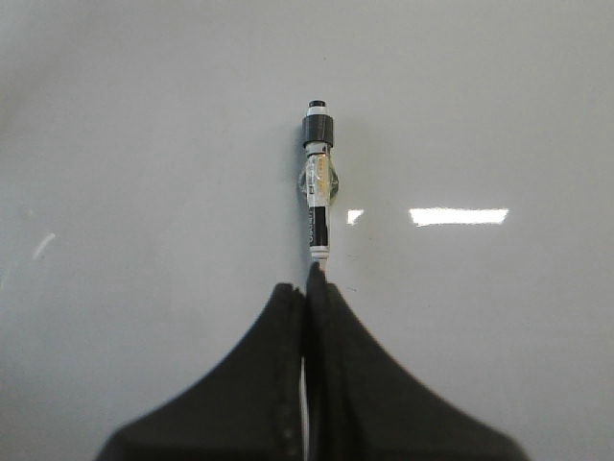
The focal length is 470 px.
<question>Please report how much more distance separates the camera from the whiteboard located at column 145, row 145 than from the spot at pixel column 357, row 333. In centimeters, please.</question>
<answer>27.7 centimetres</answer>
<question>Under 60 centimetres from the camera, the spot at pixel column 307, row 183? True or false?</question>
<answer>true</answer>
<question>Depth to the spot at pixel column 313, row 195, please. In centimeters, please.</question>
<answer>34.4 centimetres</answer>
<question>How far does the spot at pixel column 562, row 52 lie from the point of view of this shot, in centimeters?</question>
<answer>37.1 centimetres</answer>
<question>how far away is the spot at pixel column 15, row 403 from the camera in this shot
In centimeters, please.</question>
<answer>35.7 centimetres</answer>
<question>Can you tell how far the spot at pixel column 567, row 285 is from the camera, in centimeters?</question>
<answer>35.4 centimetres</answer>
<question>Quick one: depth of the spot at pixel column 111, row 401, in centimeters?</question>
<answer>35.5 centimetres</answer>
<question>How much distance lies between the whiteboard located at column 145, row 145 and the spot at pixel column 357, row 333, point to point, in centimeters?</question>
<answer>31.9 centimetres</answer>
